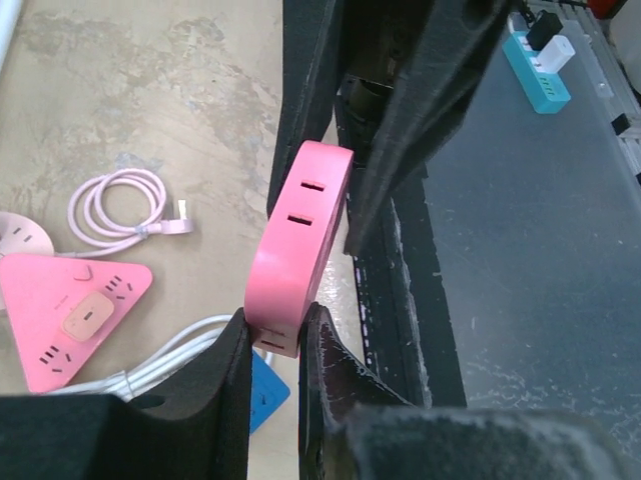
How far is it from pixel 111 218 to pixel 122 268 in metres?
0.09

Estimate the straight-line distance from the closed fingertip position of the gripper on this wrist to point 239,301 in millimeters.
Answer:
346

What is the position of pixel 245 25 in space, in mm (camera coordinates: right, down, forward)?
(-118, -339, 675)

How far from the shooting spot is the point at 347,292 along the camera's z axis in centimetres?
51.8

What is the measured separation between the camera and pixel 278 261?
116 millimetres

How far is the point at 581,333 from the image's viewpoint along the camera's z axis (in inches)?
22.28

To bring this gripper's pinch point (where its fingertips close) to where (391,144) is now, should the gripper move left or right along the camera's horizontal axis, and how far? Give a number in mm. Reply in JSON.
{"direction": "right", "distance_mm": 33}

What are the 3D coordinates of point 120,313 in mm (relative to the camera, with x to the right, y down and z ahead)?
(-198, 73, 418)

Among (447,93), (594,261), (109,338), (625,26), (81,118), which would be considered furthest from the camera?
(625,26)

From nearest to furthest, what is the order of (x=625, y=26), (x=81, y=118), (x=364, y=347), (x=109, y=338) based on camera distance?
(x=109, y=338) < (x=364, y=347) < (x=81, y=118) < (x=625, y=26)

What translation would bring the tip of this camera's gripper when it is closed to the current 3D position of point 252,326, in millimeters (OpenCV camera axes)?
(-8, 0, -22)

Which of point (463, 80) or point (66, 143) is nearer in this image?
point (463, 80)

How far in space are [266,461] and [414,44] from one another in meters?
0.41

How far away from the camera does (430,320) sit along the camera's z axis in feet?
1.71

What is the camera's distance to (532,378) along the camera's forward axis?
52.0cm

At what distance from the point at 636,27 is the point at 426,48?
1.25 meters

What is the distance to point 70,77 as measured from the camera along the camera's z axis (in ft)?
1.82

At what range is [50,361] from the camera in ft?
1.24

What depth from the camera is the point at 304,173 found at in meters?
0.13

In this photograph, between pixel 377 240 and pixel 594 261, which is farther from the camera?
pixel 594 261

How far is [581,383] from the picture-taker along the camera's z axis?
1.752 ft

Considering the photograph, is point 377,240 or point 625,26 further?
point 625,26

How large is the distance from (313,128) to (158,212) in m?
0.39

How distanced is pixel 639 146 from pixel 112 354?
89.0cm

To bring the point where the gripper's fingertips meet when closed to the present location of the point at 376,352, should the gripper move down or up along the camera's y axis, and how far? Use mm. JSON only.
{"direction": "down", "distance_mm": 103}

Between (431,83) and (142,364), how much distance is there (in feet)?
1.29

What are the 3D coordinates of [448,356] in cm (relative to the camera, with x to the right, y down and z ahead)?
(14.9, 13.7, 50.6)
